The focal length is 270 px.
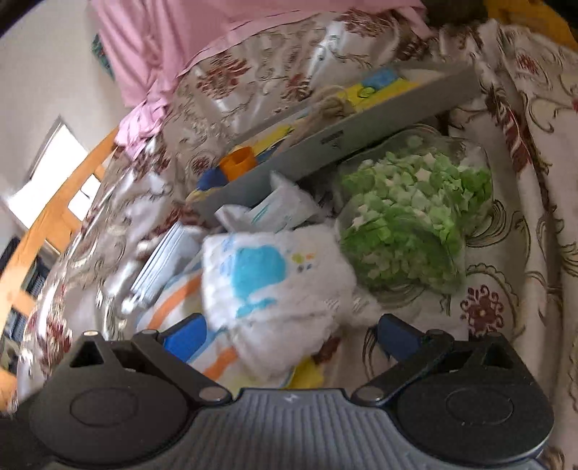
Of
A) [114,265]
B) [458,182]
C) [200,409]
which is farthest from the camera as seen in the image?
[114,265]

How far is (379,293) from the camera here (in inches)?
8.41

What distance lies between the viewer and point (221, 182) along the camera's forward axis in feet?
1.120

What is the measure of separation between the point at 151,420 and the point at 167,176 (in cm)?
57.1

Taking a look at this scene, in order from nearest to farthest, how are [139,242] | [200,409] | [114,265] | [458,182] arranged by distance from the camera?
[200,409] < [458,182] < [114,265] < [139,242]

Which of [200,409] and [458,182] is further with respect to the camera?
[458,182]

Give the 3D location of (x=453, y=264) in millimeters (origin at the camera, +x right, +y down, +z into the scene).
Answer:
(112, 10, 162)

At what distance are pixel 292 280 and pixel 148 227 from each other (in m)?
0.343

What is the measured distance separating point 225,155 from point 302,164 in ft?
0.930

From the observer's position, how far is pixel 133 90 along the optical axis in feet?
2.756

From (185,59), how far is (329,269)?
0.996m

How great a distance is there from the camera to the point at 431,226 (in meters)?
0.159

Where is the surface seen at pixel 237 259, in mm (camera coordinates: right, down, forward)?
(-43, 7, 206)

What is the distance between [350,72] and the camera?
417mm

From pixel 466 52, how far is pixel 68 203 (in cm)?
94.2

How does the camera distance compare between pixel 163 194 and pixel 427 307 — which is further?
pixel 163 194

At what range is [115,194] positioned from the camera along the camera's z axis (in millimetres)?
475

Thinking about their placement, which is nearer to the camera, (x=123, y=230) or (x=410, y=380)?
(x=410, y=380)

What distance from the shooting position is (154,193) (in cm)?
47.6

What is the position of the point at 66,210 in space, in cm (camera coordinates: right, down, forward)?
(-59.9, -10.7, 51.3)

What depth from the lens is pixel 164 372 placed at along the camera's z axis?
63 millimetres

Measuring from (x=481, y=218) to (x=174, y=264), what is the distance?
0.984 feet

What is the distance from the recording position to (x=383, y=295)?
0.211 meters
